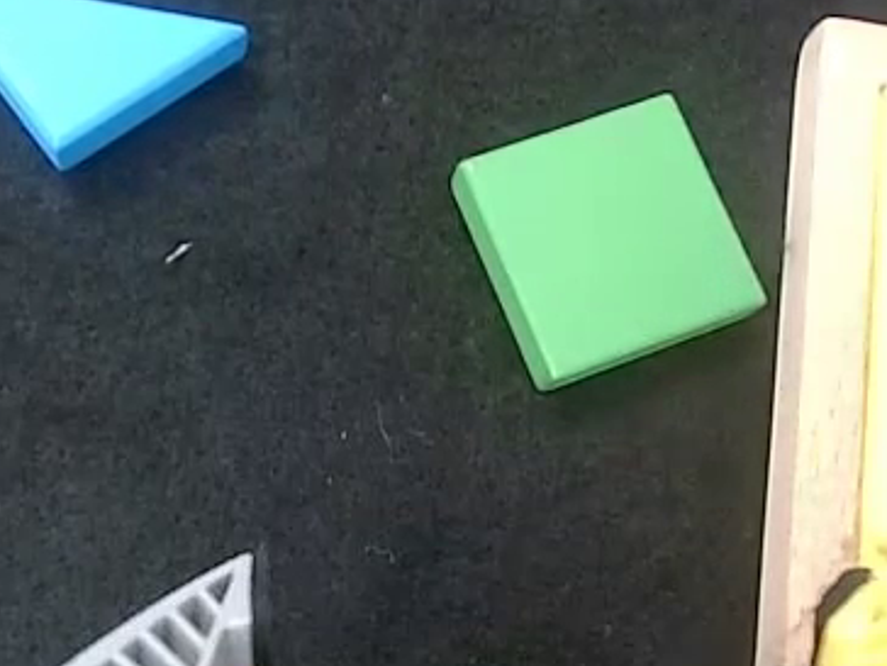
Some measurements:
What's the minimum gripper opening that fits around the green square at 612,232?
[A] 6 centimetres
[B] 4 centimetres
-> [B] 4 centimetres
What distance separates the light blue triangle at 88,54 from the camera?
[A] 24 centimetres
[B] 16 centimetres
-> [B] 16 centimetres
